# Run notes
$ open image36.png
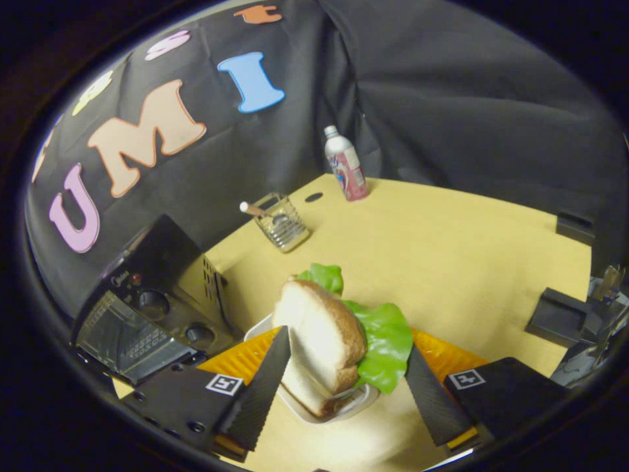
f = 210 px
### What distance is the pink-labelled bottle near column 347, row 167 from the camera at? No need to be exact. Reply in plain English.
The depth of the pink-labelled bottle near column 347, row 167 is 17 inches.

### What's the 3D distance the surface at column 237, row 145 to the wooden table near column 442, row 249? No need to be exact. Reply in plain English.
The surface at column 237, row 145 and the wooden table near column 442, row 249 sit about 25 inches from each other.

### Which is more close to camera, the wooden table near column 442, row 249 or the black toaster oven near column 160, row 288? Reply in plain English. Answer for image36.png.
Of the wooden table near column 442, row 249 and the black toaster oven near column 160, row 288, nearest the camera position is the black toaster oven.

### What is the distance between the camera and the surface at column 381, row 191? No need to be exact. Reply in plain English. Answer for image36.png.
The surface at column 381, row 191 appears at a camera distance of 19 inches.

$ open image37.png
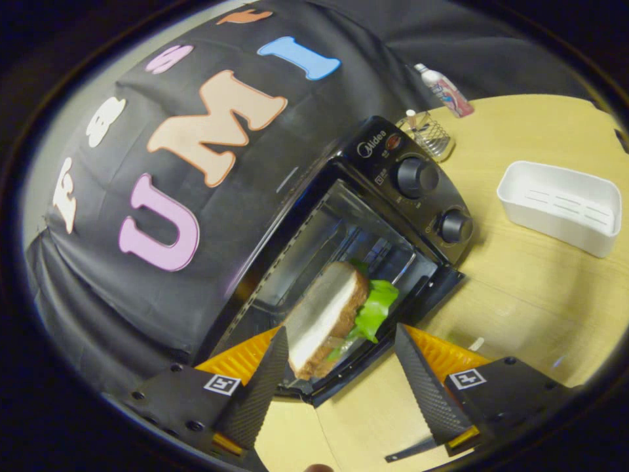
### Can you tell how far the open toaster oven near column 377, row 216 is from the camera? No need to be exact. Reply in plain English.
The open toaster oven near column 377, row 216 appears at a camera distance of 6 inches.

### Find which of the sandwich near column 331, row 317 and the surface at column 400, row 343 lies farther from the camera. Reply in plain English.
Comparing the sandwich near column 331, row 317 with the surface at column 400, row 343, the object at greater depth is the sandwich near column 331, row 317.

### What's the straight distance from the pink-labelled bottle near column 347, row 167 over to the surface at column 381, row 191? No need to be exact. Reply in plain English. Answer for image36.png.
The distance separating the pink-labelled bottle near column 347, row 167 and the surface at column 381, row 191 is roughly 4 inches.

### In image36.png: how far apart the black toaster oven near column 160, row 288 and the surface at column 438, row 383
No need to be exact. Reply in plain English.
The 3D distance between the black toaster oven near column 160, row 288 and the surface at column 438, row 383 comes to 9 inches.

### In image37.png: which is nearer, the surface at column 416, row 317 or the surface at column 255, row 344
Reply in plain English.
Measured from the camera, the closer of the surface at column 416, row 317 and the surface at column 255, row 344 is the surface at column 255, row 344.

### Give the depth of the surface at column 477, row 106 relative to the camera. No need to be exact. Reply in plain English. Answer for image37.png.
The surface at column 477, row 106 lies at roughly 13 inches from the camera.

